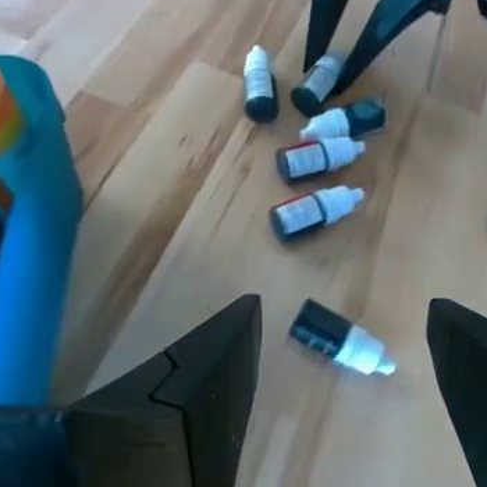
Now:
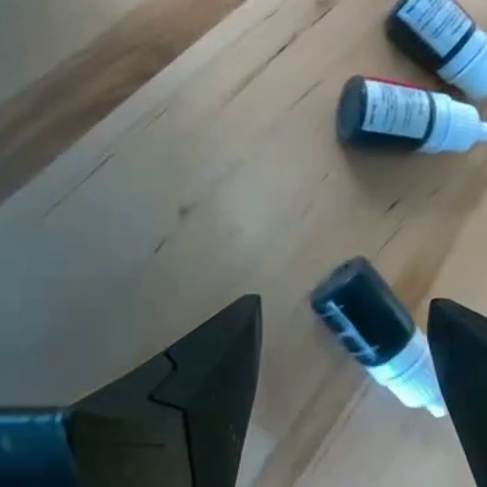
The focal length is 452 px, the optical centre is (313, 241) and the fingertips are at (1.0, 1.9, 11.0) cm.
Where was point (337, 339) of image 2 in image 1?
[310, 348]
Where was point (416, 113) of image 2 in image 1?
[311, 210]
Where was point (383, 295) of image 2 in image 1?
[329, 310]
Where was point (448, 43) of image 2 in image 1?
[321, 163]
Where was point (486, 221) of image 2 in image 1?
[390, 246]
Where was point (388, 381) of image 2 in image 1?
[349, 361]
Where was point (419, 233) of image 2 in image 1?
[348, 270]
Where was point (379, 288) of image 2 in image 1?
[323, 309]
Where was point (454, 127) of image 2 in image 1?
[336, 204]
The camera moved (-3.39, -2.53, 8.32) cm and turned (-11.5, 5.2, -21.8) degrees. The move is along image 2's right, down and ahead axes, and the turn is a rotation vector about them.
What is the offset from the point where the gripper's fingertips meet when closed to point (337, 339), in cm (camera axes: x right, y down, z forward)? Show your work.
In image 1: (310, 348)
Lens distortion: small
With the camera's turn undone = (310, 348) rotated by (11.5, -5.2, 21.8) degrees = (248, 242)
Shift in y = 242 - 339 = -97 px
Pixels from centre = 242 - 241 = 1 px
Depth = (focal length · move down - pixels from centre · move ahead) / shift = (452 · (-2.53) - 1 · 8.32) / (-97) = (-1143.56 - 8.32) / (-97) = -1151.88 / (-97) = 11.9 cm
Right of the camera = (x - centre x) · depth / focal length = (337 - 313) · 11.9 / 452 = 0.6 cm
Down from the camera = (y - centre y) · depth / focal length = (339 - 241) · 11.9 / 452 = 2.6 cm
From the fingertips = (right, down, depth) - fingertips = (0.6, 2.6, 11.9) - (1.0, 1.9, 11.0) = (-0.4, 0.7, 0.9) cm
Between the fingers? maybe
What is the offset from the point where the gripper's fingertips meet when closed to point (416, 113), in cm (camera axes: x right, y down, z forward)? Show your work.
In image 1: (311, 210)
Lens distortion: small
With the camera's turn undone = (311, 210) rotated by (11.5, -5.2, 21.8) degrees = (300, 112)
Shift in x = 300 - 416 = -116 px
Pixels from centre = 300 - 313 = -13 px
Depth = (focal length · move right - pixels from centre · move ahead) / shift = (452 · (-3.39) - (-13) · 8.32) / (-116) = (-1532.28 - (-108.16)) / (-116) = -1424.12 / (-116) = 12.3 cm
Right of the camera = (x - centre x) · depth / focal length = (416 - 313) · 12.3 / 452 = 2.8 cm
Down from the camera = (y - centre y) · depth / focal length = (113 - 241) · 12.3 / 452 = -3.5 cm
From the fingertips = (right, down, depth) - fingertips = (2.8, -3.5, 12.3) - (1.0, 1.9, 11.0) = (1.8, -5.4, 1.3) cm
Between the fingers? no
